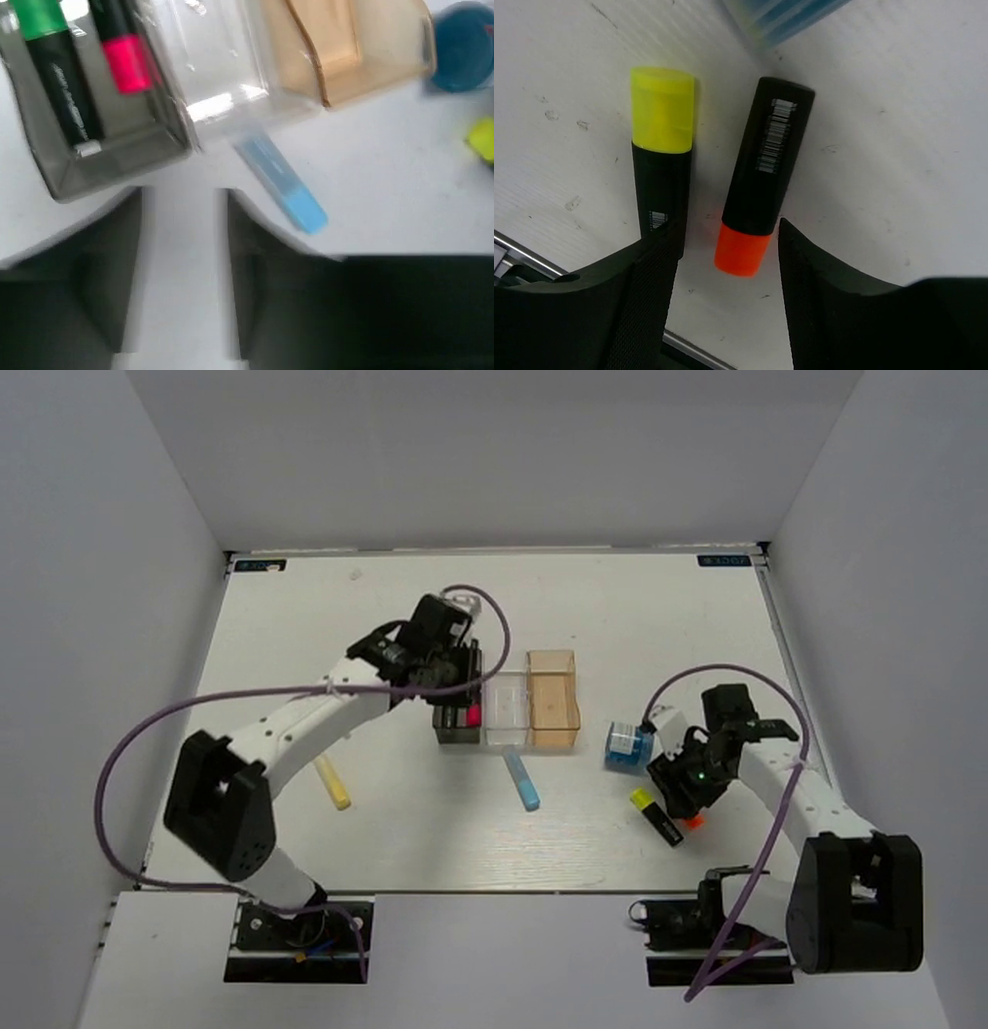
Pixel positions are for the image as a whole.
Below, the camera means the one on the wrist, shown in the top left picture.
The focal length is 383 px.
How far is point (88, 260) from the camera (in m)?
0.079
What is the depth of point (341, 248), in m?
0.337
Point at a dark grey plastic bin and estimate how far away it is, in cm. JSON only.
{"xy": [49, 164], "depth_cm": 21.4}
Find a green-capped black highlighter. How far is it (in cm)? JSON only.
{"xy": [58, 72], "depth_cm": 22.9}
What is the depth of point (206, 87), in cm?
27.3
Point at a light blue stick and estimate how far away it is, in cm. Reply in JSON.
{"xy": [282, 181], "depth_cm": 29.1}
